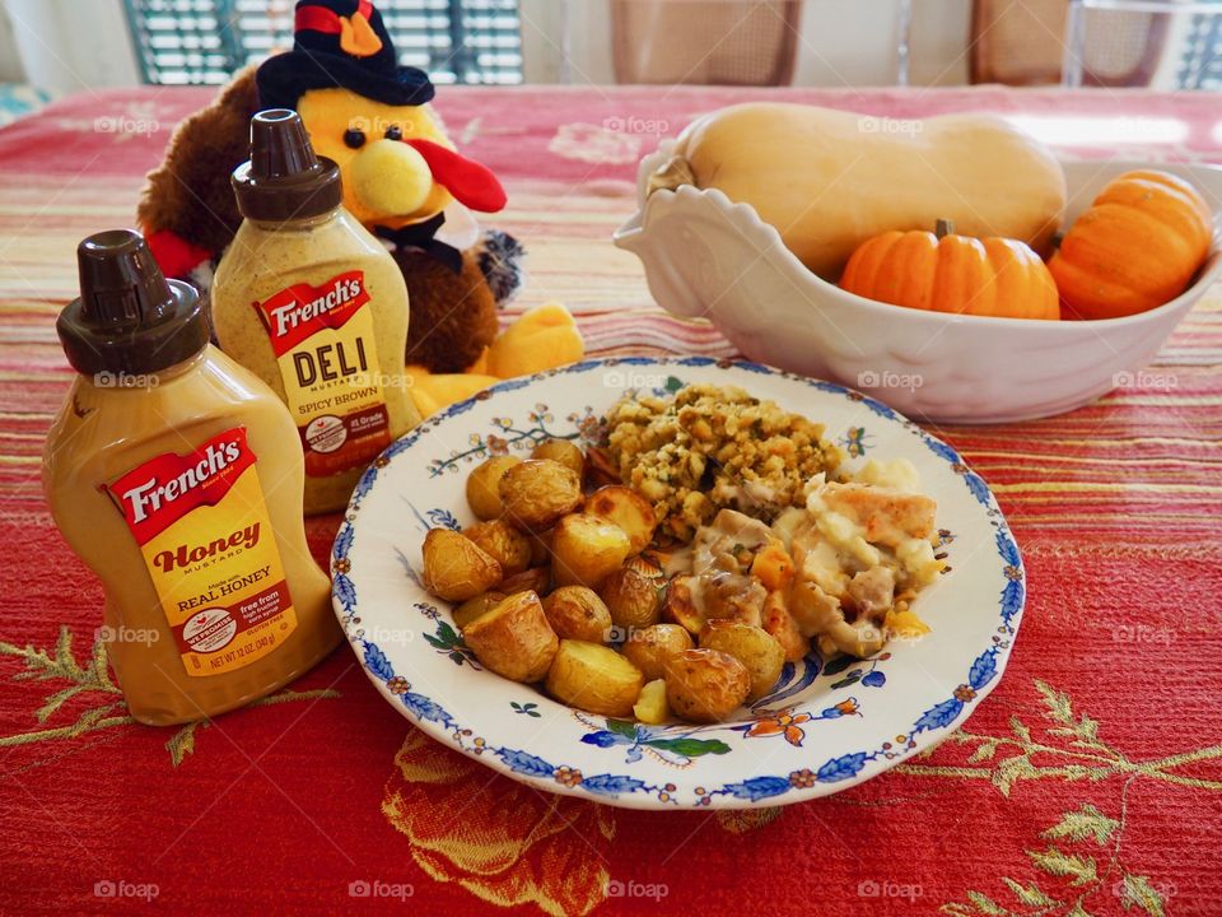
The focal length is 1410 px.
Question: the french's honey mustard bottle located at column 181, row 497, width
(A) 0.09 meters (B) 0.05 meters
Answer: A

Question: Which would the camera see as farther away: the butternut squash located at column 868, row 175 or the brown bottle cap located at column 129, row 310?
(A) the brown bottle cap (B) the butternut squash
Answer: B

Question: Tell me the width of the butternut squash located at column 868, row 175 in the real world.
(A) 0.13 meters (B) 0.09 meters
Answer: B

